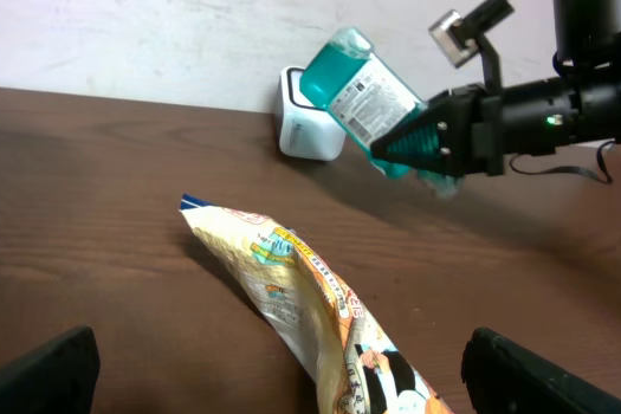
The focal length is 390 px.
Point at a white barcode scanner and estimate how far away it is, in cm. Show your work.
Position in the image: (311, 135)
Edges: (278, 88), (326, 160)
Size in the image = √((326 - 278)² + (160 - 88)²) = 87 px
True size ≈ 11.5 cm
Depth = focal length · true size / size in the image = 390 · 11.5 / 87 = 51.6 cm
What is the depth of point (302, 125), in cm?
49.1
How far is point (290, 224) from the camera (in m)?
0.400
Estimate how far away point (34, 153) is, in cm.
40.2
